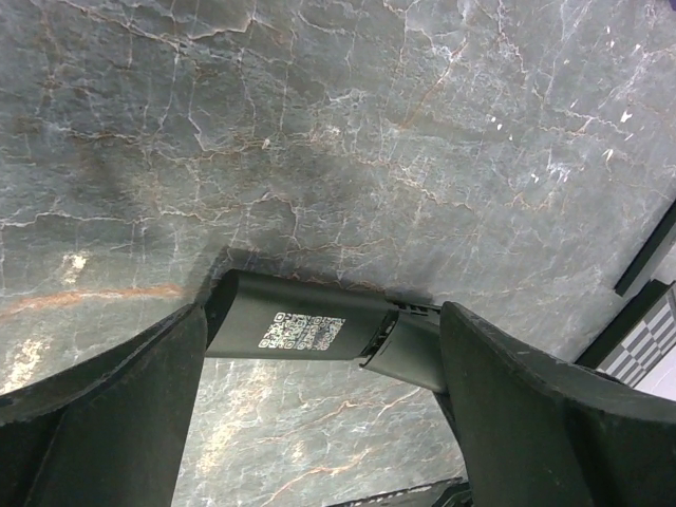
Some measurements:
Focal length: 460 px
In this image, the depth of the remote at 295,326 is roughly 192 mm.
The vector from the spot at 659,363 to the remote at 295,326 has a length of 786 mm.
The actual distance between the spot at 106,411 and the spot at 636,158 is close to 359 mm.
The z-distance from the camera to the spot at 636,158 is 321 mm.
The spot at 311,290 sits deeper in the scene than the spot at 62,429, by 125 mm.
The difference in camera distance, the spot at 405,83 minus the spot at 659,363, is -571 mm.
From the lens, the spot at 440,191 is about 221 mm away.
